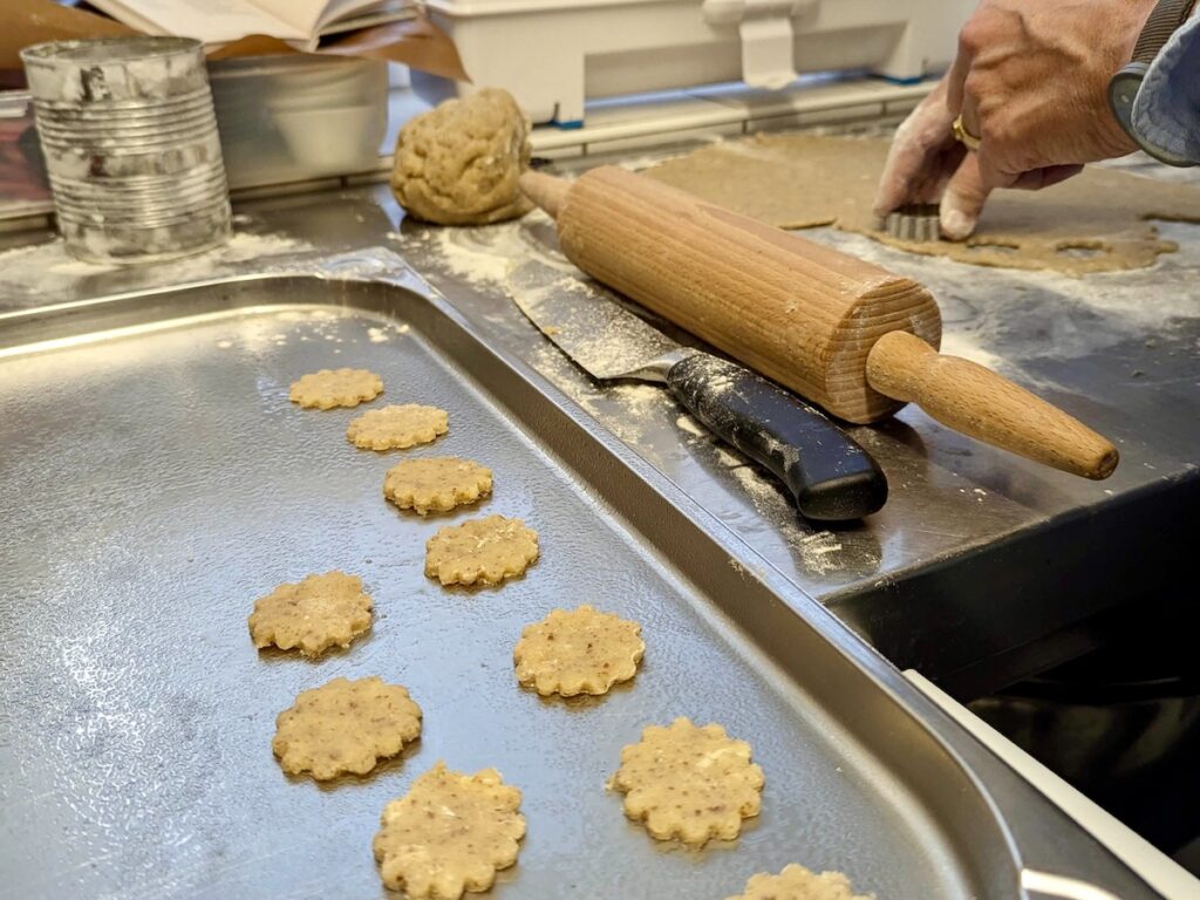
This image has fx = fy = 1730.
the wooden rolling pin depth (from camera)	0.822 m
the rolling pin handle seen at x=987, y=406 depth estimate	0.746 m
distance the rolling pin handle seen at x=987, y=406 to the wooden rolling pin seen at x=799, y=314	0.114 m
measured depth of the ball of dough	1.083 m
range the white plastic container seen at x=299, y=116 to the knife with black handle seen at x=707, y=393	0.486 m
